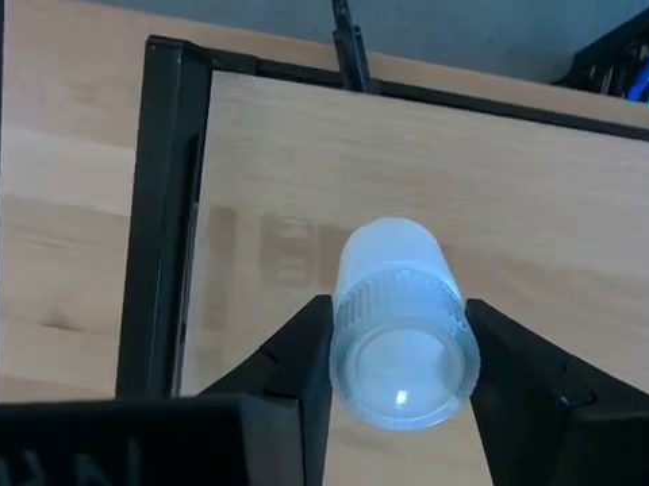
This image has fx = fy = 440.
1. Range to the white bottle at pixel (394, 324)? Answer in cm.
About 8.2 cm.
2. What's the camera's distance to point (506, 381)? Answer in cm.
About 7.5 cm.
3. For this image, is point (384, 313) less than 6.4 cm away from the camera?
No.
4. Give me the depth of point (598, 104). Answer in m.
About 0.287 m.
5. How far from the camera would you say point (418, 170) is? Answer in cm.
About 14.9 cm.
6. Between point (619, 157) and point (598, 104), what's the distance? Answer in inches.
About 7.4 in.
